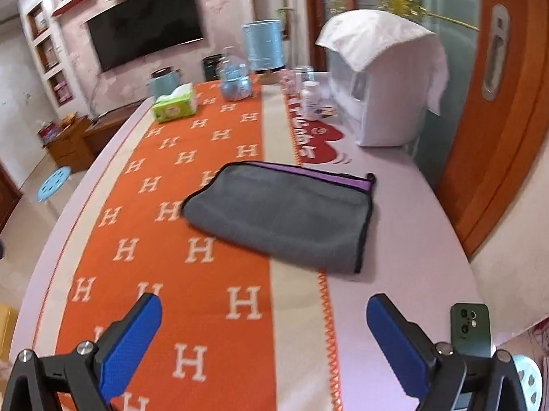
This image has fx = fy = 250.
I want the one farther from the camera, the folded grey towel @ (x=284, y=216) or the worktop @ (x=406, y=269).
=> That's the folded grey towel.
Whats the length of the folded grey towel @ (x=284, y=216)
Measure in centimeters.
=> Maybe 30.3cm.
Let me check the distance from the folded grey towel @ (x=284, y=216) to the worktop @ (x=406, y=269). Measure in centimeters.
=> Best guess: 20.6cm.
